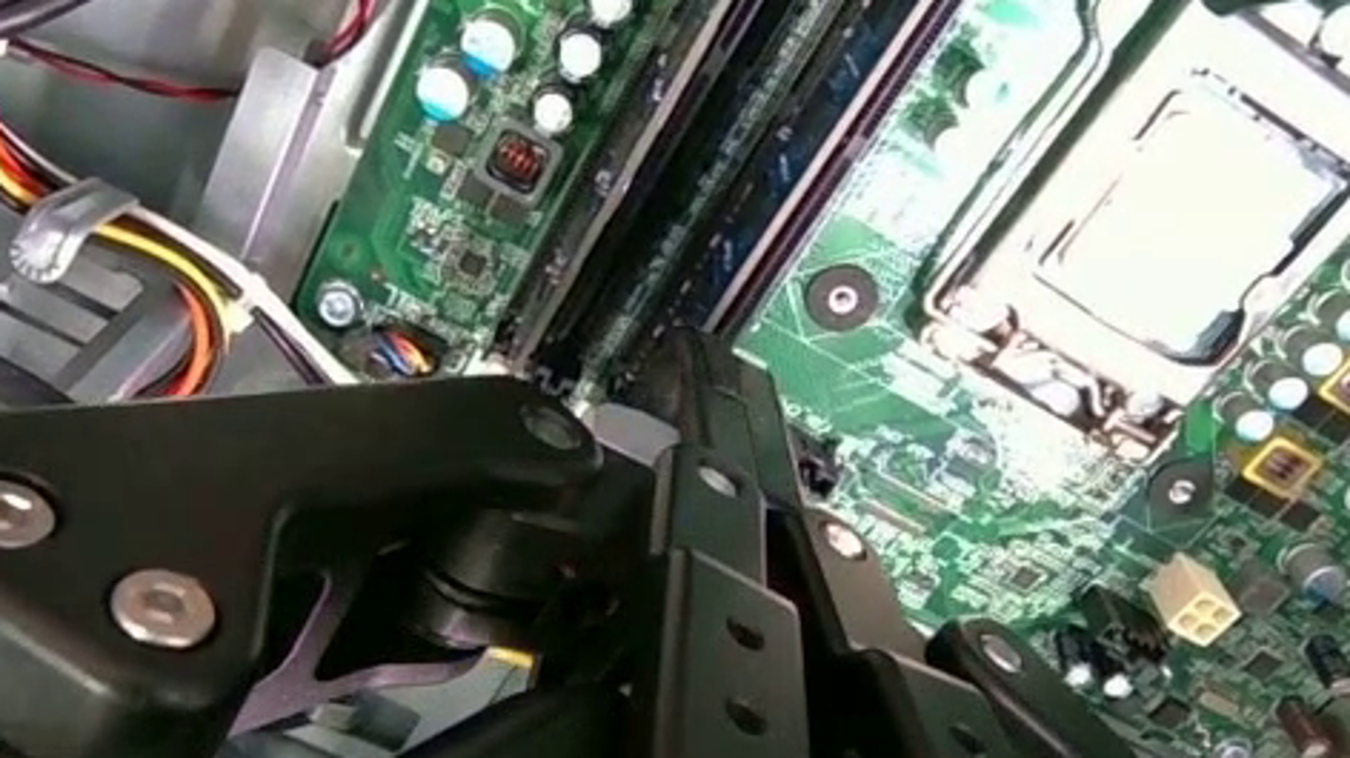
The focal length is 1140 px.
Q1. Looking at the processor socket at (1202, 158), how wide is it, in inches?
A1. 2.1

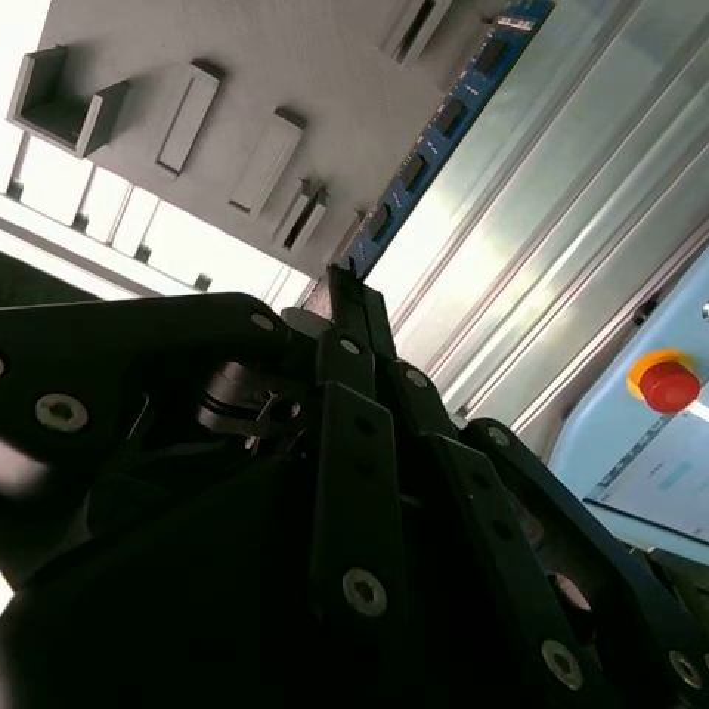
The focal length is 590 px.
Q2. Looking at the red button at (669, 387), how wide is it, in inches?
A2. 1.2

